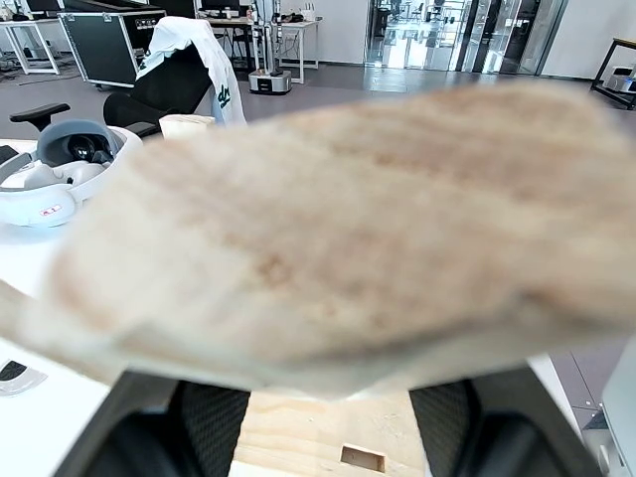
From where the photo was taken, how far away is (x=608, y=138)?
65 millimetres

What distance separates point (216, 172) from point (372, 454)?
258mm

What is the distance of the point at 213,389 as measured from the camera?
63 millimetres

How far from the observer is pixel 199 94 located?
1.426m

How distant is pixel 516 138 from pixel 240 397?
3.45 inches

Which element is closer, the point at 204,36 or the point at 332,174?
the point at 332,174

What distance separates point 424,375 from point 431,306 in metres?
0.015

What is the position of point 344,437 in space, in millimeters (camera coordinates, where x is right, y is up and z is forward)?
(16, -148, 252)

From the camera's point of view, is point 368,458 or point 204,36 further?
point 204,36

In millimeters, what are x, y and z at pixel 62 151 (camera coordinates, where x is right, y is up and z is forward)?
(-543, 226, 622)

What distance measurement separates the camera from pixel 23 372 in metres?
0.310

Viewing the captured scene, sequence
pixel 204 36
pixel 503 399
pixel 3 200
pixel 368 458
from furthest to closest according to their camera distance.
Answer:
1. pixel 204 36
2. pixel 3 200
3. pixel 368 458
4. pixel 503 399

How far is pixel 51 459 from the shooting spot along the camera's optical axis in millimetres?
254

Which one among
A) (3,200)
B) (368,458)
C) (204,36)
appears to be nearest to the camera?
(368,458)

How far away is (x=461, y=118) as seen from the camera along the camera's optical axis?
0.068 m

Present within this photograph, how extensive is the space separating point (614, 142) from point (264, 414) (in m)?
0.281

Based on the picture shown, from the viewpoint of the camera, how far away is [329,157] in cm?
6.3

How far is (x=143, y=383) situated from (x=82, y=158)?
2.611ft

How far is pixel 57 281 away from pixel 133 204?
22 mm

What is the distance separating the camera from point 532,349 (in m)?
0.053

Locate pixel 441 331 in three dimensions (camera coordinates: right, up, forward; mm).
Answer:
(19, -12, 49)

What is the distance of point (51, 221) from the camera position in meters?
0.492
